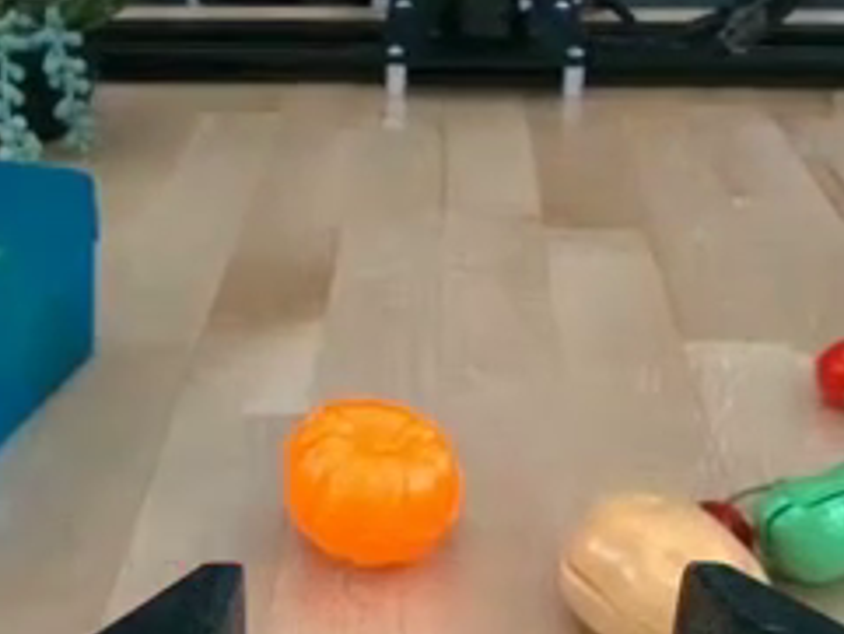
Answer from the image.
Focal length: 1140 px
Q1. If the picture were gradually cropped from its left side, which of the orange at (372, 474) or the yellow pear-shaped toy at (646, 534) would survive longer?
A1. The yellow pear-shaped toy.

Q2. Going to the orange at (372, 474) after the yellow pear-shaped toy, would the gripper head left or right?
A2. Left.

